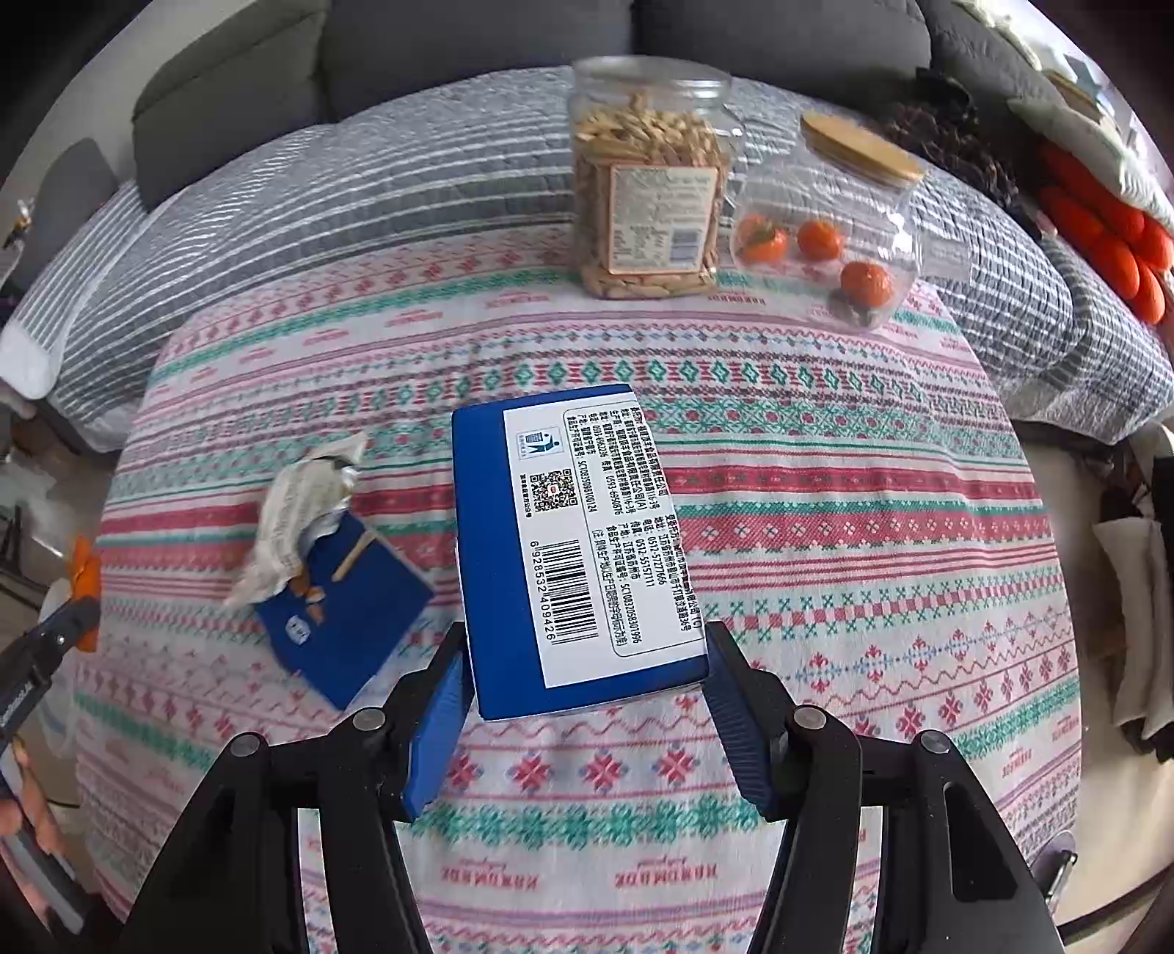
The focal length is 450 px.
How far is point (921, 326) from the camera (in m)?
0.27
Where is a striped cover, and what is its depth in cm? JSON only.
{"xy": [866, 534], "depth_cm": 19.3}
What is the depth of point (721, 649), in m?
0.09
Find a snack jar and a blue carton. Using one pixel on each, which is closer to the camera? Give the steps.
Snack jar: pixel (825, 223), depth ≈ 22.1 cm
Blue carton: pixel (580, 604), depth ≈ 10.3 cm
Comparison: 10.3 < 22.1
Answer: blue carton
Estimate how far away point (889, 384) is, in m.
0.23
